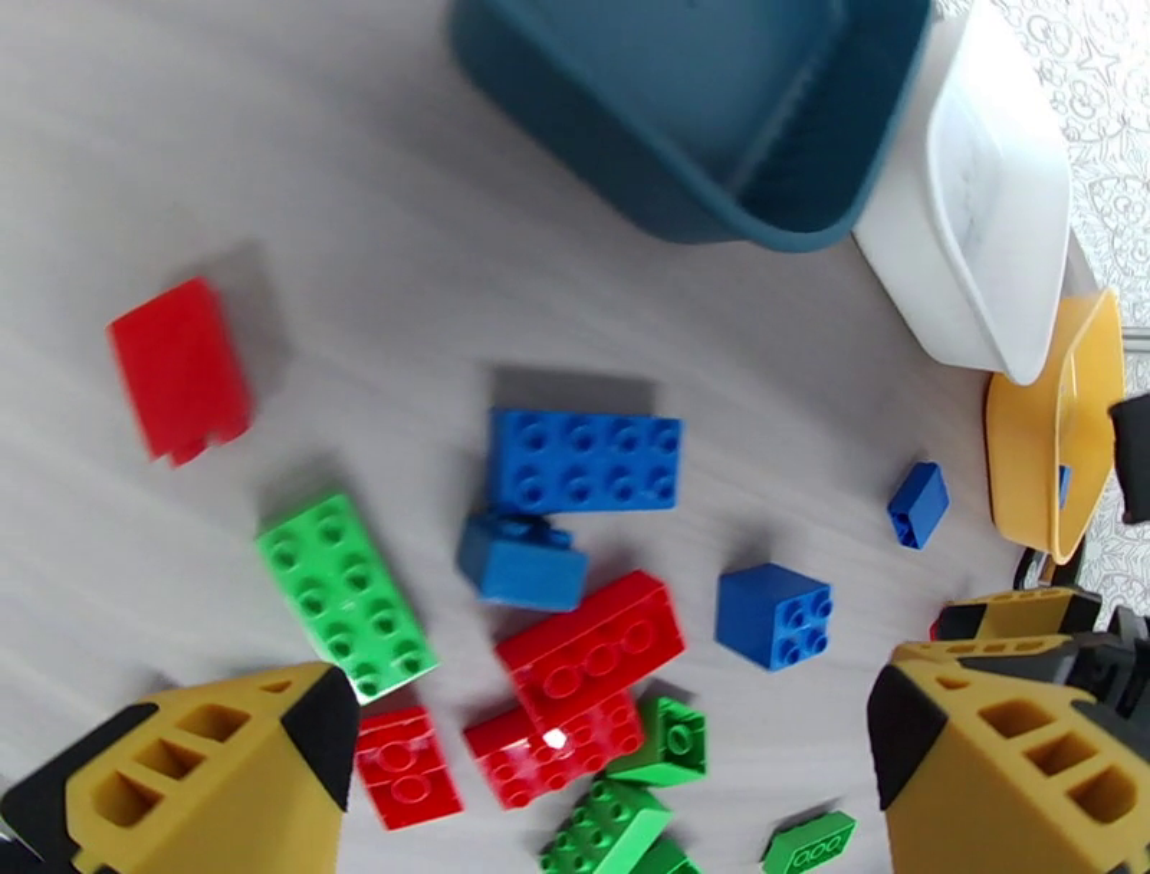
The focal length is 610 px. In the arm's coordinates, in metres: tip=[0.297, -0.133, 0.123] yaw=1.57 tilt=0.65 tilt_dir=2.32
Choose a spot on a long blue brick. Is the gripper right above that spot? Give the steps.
Long blue brick: at (585, 460)
Where the gripper would land: (425, 558)
Gap right in the image ≈ 0.048 m
Gap up in the image ≈ 0.032 m
Image right, in the arm's axes = (cos(yaw), sin(yaw)) = (cos(1.57), sin(1.57)) = (0.001, 1.000)
Image up, in the arm's axes = (-sin(yaw), cos(yaw)) = (-1.000, 0.001)
Move = gap right * image right + gap up * image up = 0.048 * (0.001, 1.000) + 0.032 * (-1.000, 0.001) = (-0.032, 0.048) m
Target = tip + move = (0.297, -0.133) + (-0.032, 0.048) = (0.265, -0.085) m
Distance to move = sqrt((-0.032)^2 + 0.048^2) = 0.058 m
Lined up (within 0.02 m)? 0.058 >= 0.02, so no
